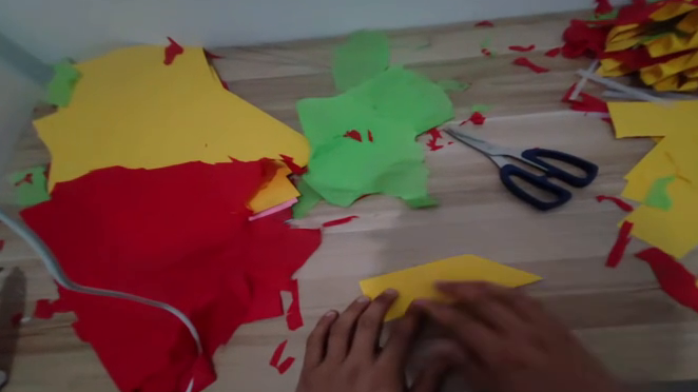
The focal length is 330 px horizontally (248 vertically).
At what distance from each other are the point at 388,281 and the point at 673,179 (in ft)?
1.02

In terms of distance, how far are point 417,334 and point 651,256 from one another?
230 mm

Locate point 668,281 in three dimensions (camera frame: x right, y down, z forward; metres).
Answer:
(0.274, 0.096, 0.247)

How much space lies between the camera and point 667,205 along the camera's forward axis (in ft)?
0.95

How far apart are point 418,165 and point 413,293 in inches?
6.85

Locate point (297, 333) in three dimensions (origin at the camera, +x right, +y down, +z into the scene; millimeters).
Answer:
(-45, 160, 272)

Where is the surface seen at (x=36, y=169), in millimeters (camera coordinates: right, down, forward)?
(-371, -37, 443)

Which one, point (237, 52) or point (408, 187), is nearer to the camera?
point (408, 187)

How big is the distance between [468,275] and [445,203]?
0.322 ft

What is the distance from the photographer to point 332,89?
0.45m

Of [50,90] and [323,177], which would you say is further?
[50,90]

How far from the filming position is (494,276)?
0.895ft

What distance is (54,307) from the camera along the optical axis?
13.02 inches

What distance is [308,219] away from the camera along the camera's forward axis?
339 mm

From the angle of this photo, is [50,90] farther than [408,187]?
Yes

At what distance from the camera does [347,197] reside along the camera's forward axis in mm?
342

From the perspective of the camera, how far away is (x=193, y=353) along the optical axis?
26.4 cm

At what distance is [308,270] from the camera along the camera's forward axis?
304 mm

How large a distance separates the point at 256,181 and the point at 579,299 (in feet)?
1.13

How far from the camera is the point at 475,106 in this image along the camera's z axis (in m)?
0.40

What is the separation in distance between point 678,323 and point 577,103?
318 millimetres
